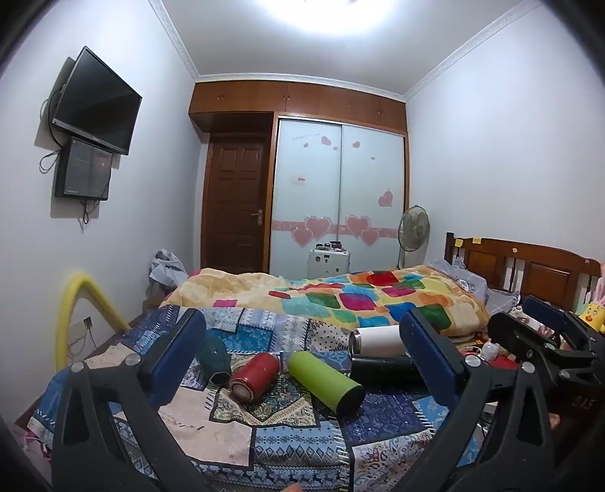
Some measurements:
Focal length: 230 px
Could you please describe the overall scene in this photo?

This is a bedroom with a bed covered in patterned fabrics, and several cylindrical containers are lying on it. A screen is mounted on the wall to the left, and a wooden door and a wardrobe with sliding doors stand at the back. Dark gripper parts are visible in the foreground.

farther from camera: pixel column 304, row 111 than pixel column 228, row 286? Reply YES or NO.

YES

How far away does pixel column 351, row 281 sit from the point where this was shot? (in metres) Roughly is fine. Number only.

1.3

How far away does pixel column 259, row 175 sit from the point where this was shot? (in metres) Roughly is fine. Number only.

2.8

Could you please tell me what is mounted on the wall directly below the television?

A dark, box-like device is mounted on the wall below the television.

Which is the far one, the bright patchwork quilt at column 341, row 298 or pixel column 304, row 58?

pixel column 304, row 58

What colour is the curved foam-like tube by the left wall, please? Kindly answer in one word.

Yellow

